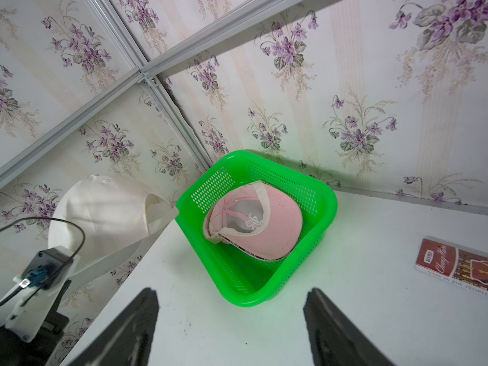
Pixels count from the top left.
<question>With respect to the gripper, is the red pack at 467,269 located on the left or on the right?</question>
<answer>right</answer>
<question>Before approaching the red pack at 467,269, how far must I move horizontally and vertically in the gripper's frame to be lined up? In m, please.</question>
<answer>0.336 m to the right; 0.143 m down</answer>
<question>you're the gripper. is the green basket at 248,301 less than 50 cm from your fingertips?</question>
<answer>yes</answer>
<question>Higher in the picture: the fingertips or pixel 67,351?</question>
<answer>the fingertips</answer>
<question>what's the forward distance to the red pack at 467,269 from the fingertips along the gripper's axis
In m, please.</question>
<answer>0.146 m</answer>
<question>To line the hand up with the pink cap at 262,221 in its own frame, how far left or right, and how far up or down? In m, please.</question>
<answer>0.084 m to the right; 0.220 m down</answer>
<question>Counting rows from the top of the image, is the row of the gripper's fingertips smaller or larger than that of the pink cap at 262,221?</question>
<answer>larger</answer>
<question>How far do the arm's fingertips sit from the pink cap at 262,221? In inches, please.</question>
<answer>16.6 in</answer>
